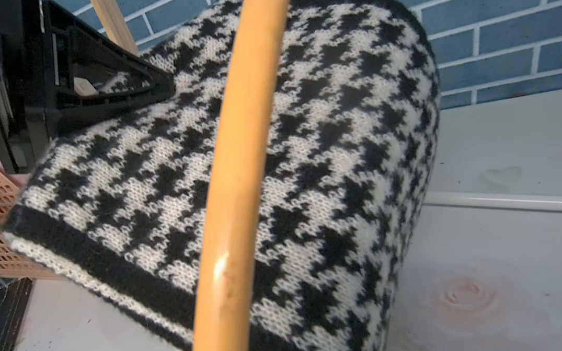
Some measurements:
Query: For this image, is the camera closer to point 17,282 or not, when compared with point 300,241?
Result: No
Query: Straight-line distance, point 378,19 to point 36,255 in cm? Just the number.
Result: 23.7
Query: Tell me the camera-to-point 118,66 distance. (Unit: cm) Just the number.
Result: 20.0
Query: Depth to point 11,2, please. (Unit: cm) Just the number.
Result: 13.6
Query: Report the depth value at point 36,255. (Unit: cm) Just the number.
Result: 14.4
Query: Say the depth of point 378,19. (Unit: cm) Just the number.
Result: 25.1
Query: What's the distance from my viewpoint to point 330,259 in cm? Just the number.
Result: 16.1
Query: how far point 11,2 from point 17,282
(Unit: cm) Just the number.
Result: 55.1
